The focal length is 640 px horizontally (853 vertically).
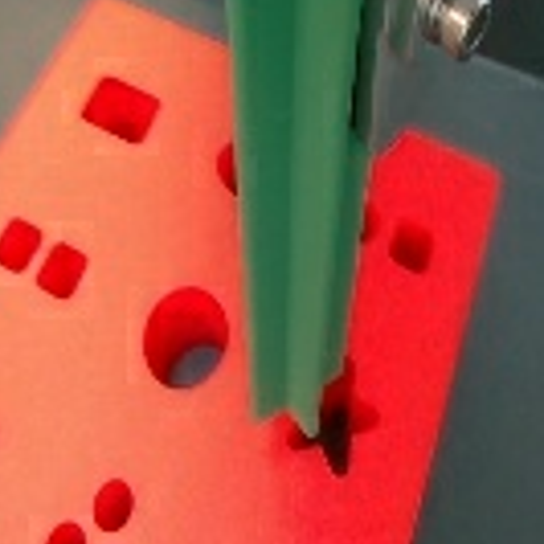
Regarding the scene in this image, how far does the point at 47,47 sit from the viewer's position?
402 millimetres

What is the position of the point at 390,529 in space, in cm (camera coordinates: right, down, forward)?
(4.5, 7.3, 24.7)

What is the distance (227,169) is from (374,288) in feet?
0.288

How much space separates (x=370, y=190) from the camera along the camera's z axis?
29.9cm

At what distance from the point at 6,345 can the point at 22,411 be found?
0.080ft

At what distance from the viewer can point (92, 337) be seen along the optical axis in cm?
27.9

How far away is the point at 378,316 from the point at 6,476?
15.7cm

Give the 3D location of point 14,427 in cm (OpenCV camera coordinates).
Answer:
(-10.3, 4.6, 26.7)

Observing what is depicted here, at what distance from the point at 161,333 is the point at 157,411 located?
0.034 metres

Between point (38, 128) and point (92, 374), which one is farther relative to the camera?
point (38, 128)

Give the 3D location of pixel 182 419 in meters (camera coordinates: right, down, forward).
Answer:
(-0.036, 0.044, 0.265)

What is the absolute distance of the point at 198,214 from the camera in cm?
29.8

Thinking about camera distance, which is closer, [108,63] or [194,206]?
[194,206]

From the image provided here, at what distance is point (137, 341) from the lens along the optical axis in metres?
0.278

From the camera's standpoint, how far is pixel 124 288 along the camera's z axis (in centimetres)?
28.7

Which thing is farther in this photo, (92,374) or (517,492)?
(517,492)

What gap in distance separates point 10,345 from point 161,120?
104 mm

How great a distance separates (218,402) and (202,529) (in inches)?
1.46

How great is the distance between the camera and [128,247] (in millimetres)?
294

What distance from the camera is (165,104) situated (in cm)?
32.1

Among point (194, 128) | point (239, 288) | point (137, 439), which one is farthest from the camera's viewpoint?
point (194, 128)

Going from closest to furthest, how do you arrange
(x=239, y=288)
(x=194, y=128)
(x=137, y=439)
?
(x=137, y=439), (x=239, y=288), (x=194, y=128)

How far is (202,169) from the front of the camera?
307 mm
